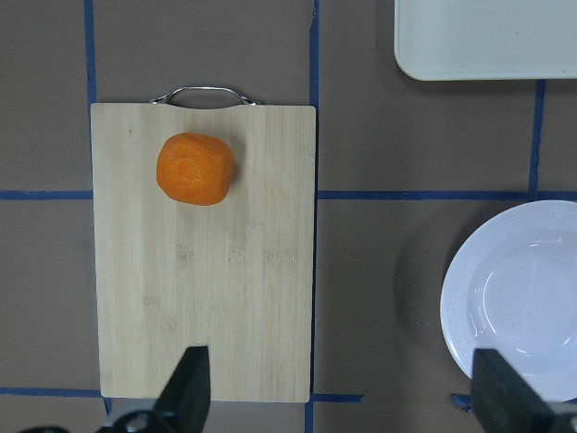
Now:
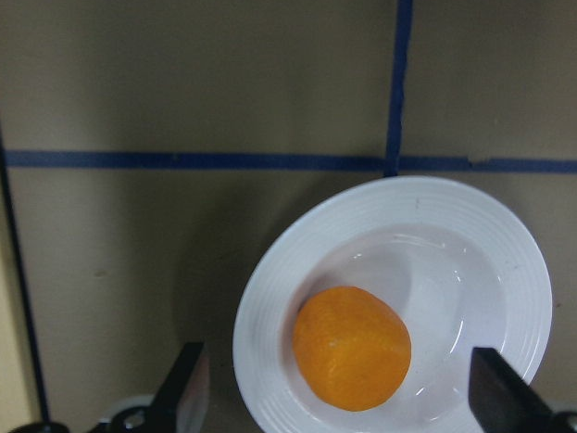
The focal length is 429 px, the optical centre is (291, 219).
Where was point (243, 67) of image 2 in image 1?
[444, 143]
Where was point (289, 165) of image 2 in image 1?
[468, 196]
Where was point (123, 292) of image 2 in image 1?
[368, 271]
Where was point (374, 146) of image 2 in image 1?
[520, 185]
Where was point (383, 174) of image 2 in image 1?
[528, 201]
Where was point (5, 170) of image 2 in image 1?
[315, 200]
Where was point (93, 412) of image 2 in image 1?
[342, 349]
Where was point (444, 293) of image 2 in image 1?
[572, 279]
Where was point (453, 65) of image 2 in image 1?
[568, 136]
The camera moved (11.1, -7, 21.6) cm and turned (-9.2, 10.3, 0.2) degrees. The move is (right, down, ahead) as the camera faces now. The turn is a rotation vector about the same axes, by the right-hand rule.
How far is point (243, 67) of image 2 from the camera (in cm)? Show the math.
Match in image 1: (444, 143)
Lens distortion: small
With the camera's turn undone = (444, 143) rotated by (9.2, -10.3, -0.2) degrees = (365, 74)
Parallax in x = 365 − 243 = 122 px
Pixels from centre = 365 − 291 = 74 px
Depth = (focal length × move right − pixels from centre × move ahead) / parallax = (429 × 11.1 − 74 × 21.6) / 122 = (4761.9 − 1598.4) / 122 = 3163.5 / 122 = 25.9 cm
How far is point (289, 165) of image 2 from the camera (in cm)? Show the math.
Match in image 1: (468, 196)
Lens distortion: small
With the camera's turn undone = (468, 196) rotated by (9.2, -10.3, -0.2) degrees = (386, 128)
Parallax in x = 386 − 289 = 97 px
Pixels from centre = 386 − 291 = 95 px
Depth = (focal length × move right − pixels from centre × move ahead) / parallax = (429 × 11.1 − 95 × 21.6) / 97 = (4761.9 − 2052) / 97 = 2709.9 / 97 = 27.9 cm
